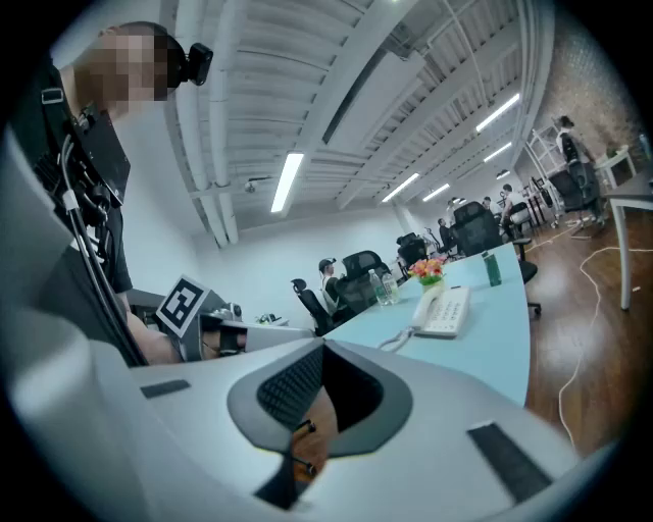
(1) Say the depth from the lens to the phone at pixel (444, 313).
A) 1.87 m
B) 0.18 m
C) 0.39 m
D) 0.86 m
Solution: C
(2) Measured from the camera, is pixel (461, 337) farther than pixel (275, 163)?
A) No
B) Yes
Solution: A
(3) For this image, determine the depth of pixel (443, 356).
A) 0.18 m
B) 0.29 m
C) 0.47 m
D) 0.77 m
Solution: B
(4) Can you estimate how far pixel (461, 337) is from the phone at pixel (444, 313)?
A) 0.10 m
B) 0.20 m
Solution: A
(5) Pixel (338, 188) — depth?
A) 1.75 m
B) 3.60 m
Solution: B
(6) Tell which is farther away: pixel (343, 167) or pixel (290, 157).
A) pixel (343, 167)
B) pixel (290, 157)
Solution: A
